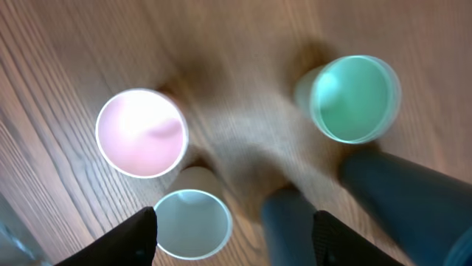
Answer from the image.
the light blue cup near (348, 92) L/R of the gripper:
right
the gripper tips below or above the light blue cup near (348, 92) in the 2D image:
below
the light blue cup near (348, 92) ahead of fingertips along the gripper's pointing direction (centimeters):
19.8
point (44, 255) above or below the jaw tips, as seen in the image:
below
